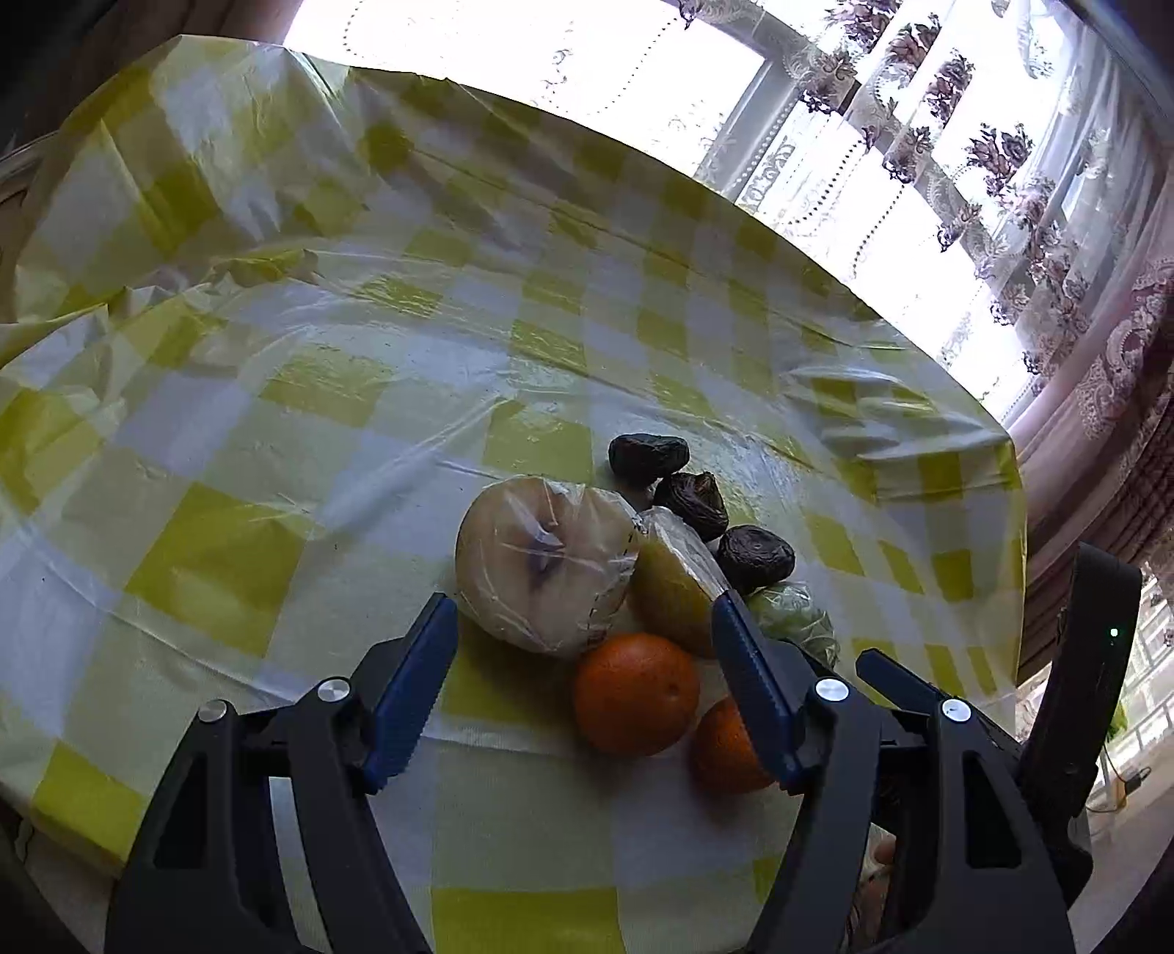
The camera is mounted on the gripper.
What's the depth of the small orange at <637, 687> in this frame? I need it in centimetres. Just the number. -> 12.2
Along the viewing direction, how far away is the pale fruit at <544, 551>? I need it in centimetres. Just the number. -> 14.7
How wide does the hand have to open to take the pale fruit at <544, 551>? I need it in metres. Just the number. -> 0.059
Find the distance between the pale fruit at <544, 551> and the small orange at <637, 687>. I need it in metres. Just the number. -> 0.053
